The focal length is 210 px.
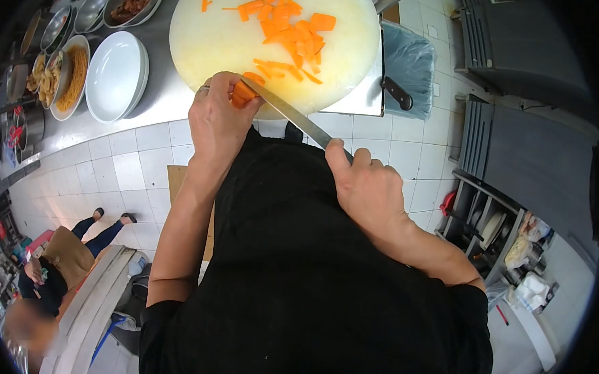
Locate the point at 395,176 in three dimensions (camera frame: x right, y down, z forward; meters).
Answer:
(0.120, -0.013, 0.241)

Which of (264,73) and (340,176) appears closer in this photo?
(340,176)

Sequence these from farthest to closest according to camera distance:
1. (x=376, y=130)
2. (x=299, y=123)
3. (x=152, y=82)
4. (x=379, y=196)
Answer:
(x=376, y=130)
(x=152, y=82)
(x=299, y=123)
(x=379, y=196)

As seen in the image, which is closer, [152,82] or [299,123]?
[299,123]

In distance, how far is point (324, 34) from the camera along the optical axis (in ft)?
0.901

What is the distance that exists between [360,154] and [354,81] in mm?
138

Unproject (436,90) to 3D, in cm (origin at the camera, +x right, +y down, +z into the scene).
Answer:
(102.4, -71.4, 118.1)

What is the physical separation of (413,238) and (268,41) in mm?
362

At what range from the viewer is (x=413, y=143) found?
1311 mm

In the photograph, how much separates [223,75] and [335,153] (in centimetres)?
17.7

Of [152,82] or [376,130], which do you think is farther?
[376,130]

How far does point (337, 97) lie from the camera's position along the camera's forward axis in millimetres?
323

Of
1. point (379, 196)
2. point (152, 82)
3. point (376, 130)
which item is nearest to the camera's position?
point (379, 196)

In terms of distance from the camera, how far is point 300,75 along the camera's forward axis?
11.91 inches

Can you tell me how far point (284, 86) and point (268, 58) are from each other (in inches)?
2.20

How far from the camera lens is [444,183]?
1.430m

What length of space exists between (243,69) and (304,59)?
9.9 centimetres

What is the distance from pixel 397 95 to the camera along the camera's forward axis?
0.359m

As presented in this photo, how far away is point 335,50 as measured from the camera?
0.941 ft

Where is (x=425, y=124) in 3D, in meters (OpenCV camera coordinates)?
(0.929, -0.459, 1.281)

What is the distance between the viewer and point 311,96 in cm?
31.9

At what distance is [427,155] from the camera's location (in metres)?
1.348

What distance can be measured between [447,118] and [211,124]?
1.713m
